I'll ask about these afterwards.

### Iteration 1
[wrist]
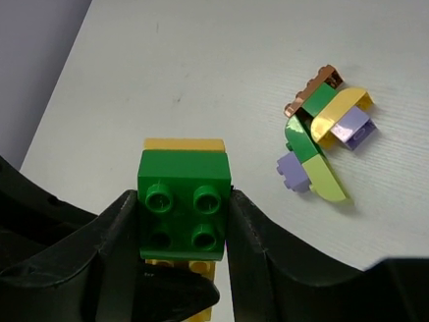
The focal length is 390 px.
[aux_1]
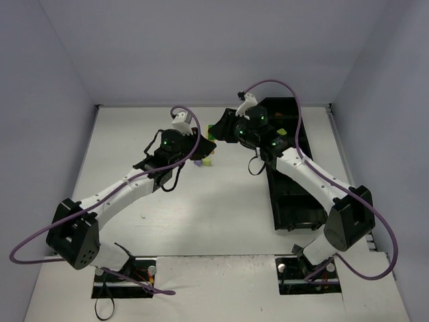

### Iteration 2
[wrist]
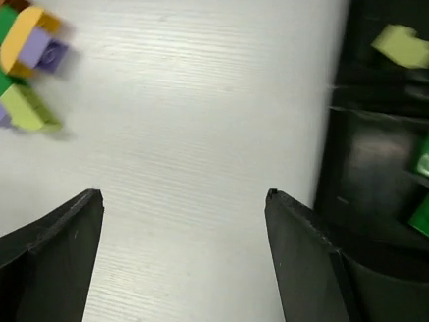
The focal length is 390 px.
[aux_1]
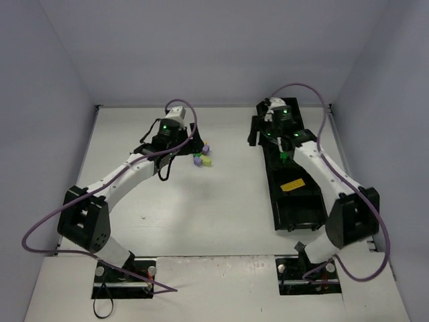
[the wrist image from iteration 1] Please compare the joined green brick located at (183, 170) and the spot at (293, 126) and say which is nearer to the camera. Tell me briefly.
It looks like the joined green brick located at (183, 170) is nearer.
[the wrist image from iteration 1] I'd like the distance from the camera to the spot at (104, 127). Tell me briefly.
Depth: 570 millimeters.
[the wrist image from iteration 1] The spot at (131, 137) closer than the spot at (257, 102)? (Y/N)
N
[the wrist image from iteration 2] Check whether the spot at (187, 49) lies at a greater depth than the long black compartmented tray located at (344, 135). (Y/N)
Y
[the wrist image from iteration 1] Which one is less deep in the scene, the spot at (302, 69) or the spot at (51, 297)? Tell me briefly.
Going with the spot at (51, 297).
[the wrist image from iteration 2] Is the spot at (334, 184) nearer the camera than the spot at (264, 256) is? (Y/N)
Y
